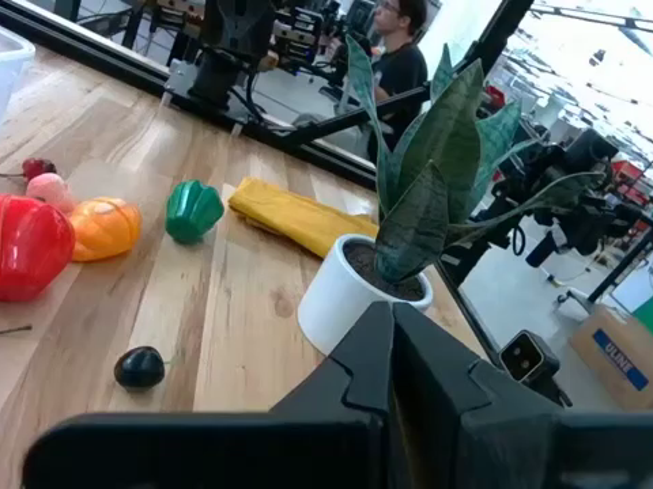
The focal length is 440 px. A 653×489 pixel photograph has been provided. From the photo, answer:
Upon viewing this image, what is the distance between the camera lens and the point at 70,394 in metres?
0.23

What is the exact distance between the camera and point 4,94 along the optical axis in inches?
14.20

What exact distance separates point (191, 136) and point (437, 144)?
0.42 m

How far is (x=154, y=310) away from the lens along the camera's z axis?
1.012ft

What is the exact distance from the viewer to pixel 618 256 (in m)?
3.88

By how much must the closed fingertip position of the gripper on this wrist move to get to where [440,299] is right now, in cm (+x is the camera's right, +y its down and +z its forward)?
(12.5, 4.9, 43.6)

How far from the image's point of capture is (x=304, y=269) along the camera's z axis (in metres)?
0.45

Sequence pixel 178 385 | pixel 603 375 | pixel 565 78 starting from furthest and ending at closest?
pixel 565 78, pixel 603 375, pixel 178 385

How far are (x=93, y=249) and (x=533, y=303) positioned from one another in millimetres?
3782

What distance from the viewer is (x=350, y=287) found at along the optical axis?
333 millimetres

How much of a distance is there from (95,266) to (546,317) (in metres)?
3.73

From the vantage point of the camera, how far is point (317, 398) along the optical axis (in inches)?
2.39

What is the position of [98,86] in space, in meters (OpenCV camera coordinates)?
(-0.293, -0.205, 0.588)

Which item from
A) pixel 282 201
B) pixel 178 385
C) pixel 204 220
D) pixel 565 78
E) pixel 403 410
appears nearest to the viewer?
pixel 403 410

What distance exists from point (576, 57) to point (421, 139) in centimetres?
539.2

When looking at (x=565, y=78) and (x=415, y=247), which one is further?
(x=565, y=78)

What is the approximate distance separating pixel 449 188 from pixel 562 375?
9.601 feet

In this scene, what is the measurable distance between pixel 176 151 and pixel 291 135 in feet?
0.77

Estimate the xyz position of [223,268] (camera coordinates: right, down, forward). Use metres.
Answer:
(-0.088, 0.021, 0.387)

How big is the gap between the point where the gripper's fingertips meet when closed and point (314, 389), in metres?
0.05

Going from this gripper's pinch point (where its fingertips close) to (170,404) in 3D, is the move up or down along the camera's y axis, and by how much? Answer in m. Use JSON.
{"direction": "down", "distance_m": 0.071}

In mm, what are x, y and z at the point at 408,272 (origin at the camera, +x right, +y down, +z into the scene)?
(66, 22, 348)

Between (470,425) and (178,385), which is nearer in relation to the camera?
(470,425)

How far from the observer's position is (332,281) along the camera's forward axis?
0.35 metres

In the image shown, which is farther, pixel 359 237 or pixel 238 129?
pixel 238 129

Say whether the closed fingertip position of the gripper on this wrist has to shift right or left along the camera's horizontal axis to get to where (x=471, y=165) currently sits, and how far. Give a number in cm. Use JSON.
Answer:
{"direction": "right", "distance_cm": 7.1}

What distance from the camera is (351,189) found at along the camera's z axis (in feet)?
2.41
